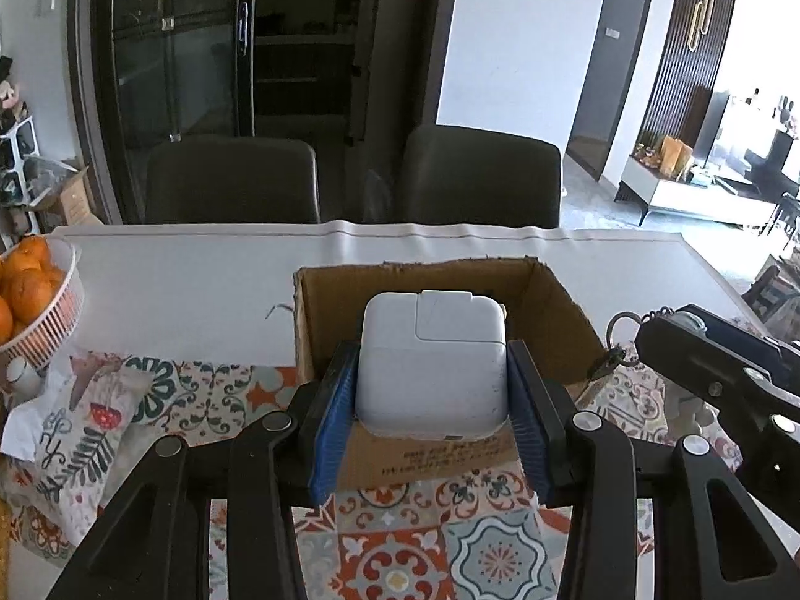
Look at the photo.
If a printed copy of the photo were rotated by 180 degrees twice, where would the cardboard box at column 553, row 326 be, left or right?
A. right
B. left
A

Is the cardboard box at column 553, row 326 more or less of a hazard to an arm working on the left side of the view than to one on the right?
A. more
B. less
B

